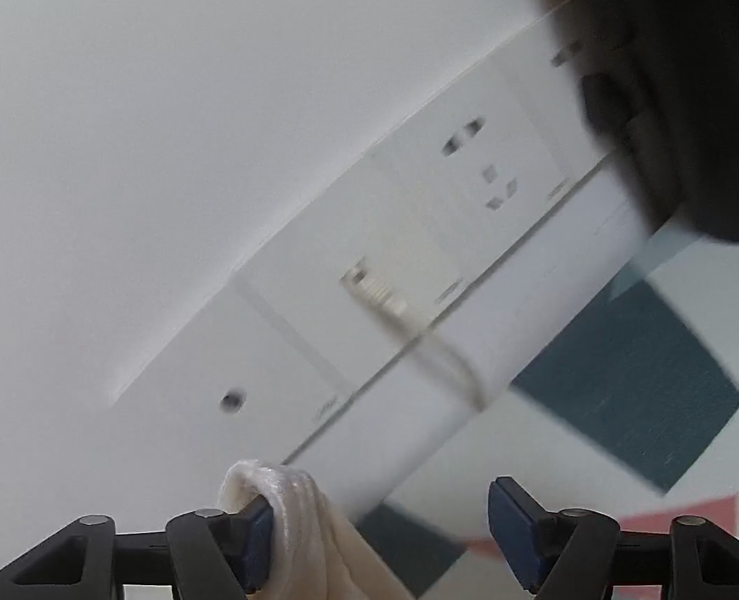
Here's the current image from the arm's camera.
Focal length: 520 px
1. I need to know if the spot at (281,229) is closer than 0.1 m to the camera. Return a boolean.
False
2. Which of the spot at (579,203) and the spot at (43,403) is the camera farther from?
The spot at (579,203) is the farther one.
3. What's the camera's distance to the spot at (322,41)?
It's 0.217 m away.
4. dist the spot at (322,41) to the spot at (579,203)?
0.170 m
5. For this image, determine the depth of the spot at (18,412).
About 0.209 m from the camera.
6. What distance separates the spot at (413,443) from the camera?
I'd say 0.293 m.
